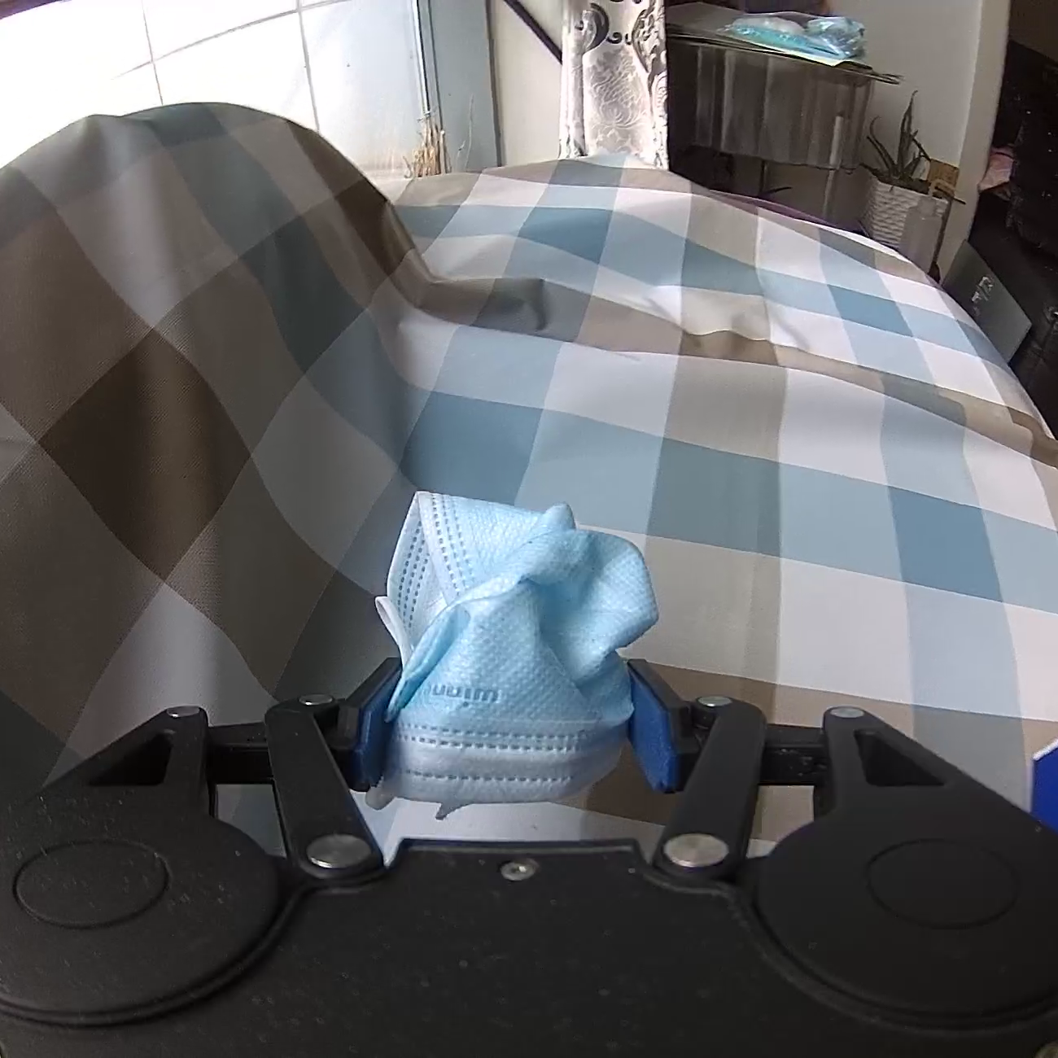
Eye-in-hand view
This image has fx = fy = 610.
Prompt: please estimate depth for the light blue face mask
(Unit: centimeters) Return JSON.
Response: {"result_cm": 11.4}

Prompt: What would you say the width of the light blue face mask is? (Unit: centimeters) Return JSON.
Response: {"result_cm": 4.8}

